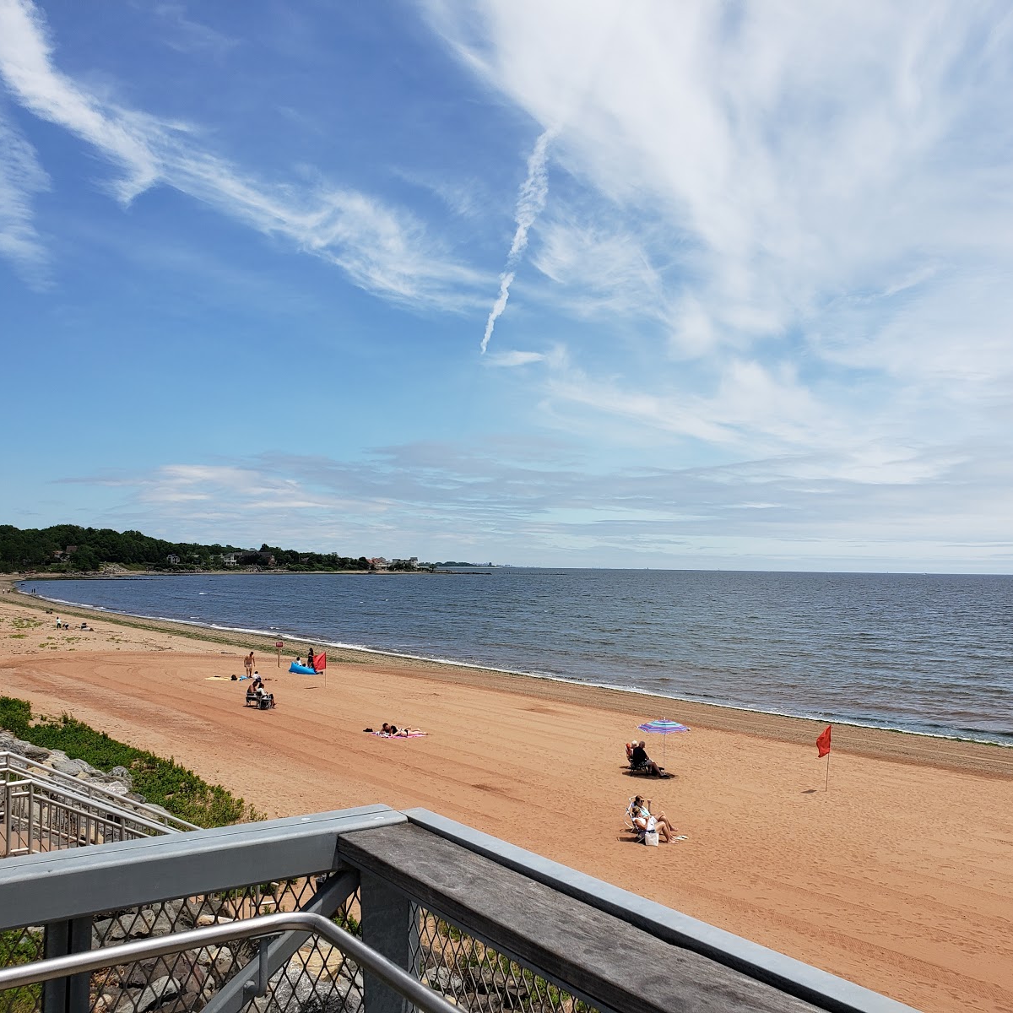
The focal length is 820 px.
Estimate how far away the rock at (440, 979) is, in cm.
376.0
